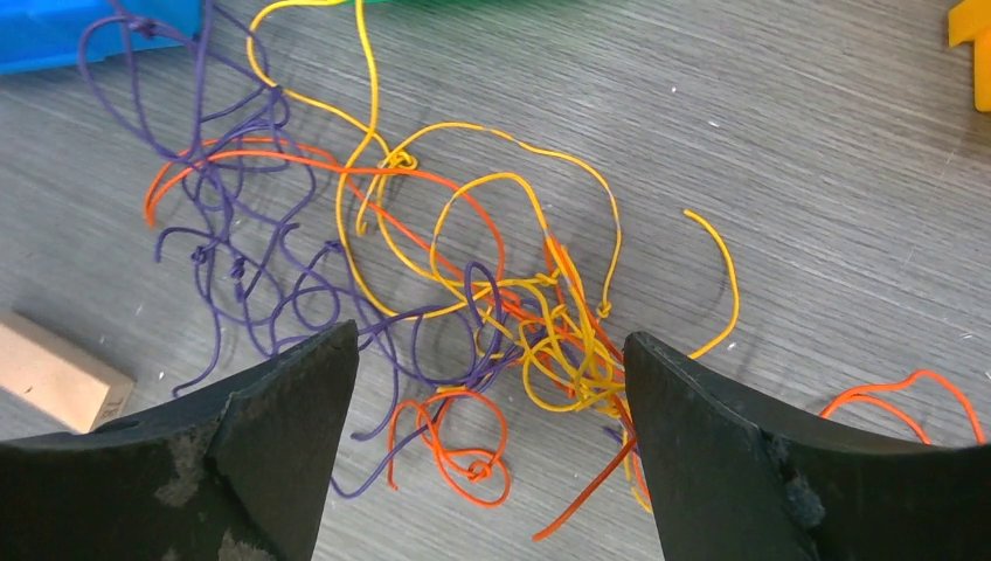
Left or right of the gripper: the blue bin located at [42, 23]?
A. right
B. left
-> B
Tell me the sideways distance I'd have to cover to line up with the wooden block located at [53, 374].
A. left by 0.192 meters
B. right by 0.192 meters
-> A
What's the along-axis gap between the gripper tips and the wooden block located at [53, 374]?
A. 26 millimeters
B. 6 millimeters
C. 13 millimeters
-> A
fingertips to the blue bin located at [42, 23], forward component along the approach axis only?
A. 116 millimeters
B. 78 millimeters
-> A
